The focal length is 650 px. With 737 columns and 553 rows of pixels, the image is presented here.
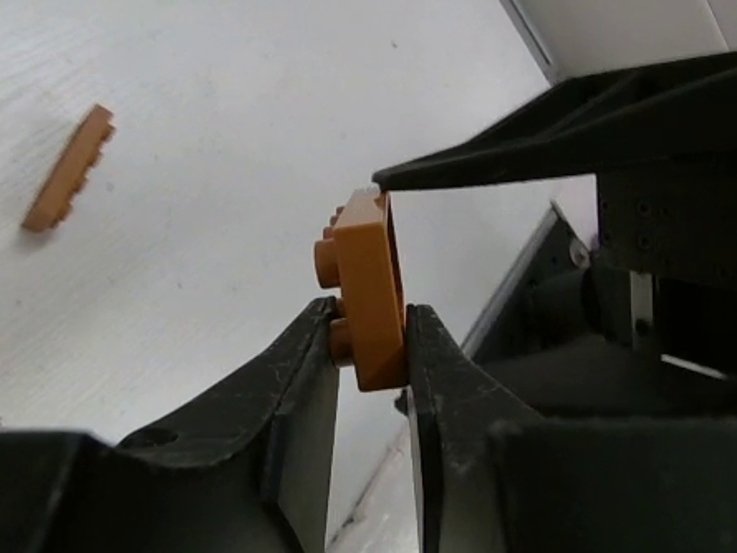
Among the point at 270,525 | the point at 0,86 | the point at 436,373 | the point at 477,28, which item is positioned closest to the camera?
the point at 270,525

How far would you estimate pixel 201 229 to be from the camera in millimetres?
379

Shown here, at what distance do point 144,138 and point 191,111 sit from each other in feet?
0.117

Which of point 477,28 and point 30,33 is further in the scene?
point 477,28

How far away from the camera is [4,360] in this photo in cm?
30.6

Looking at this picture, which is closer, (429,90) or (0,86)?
(0,86)

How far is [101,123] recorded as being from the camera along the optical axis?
32.1 cm

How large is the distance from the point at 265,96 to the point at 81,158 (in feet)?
0.476

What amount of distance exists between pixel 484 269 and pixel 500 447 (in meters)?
0.504

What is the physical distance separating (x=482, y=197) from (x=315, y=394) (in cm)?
47.5

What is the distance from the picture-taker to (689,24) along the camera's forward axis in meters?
0.621

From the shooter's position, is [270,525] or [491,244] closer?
[270,525]

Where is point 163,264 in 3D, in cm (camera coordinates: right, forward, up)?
(-11.3, 36.1, 0.7)

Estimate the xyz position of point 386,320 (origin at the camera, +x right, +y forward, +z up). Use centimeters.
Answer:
(0.4, 12.3, -0.8)

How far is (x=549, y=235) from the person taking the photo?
58.9 centimetres

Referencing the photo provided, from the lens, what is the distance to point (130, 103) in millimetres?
365

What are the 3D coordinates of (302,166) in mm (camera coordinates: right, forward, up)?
(-44, 433, 74)

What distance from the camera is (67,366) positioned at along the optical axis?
1.056ft

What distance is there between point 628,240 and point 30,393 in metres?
0.272

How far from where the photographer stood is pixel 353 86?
0.476 meters

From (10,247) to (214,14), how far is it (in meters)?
0.195

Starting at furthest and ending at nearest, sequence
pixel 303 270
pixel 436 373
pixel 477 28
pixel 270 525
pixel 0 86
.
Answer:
pixel 477 28, pixel 303 270, pixel 0 86, pixel 436 373, pixel 270 525

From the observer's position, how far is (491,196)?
555 mm
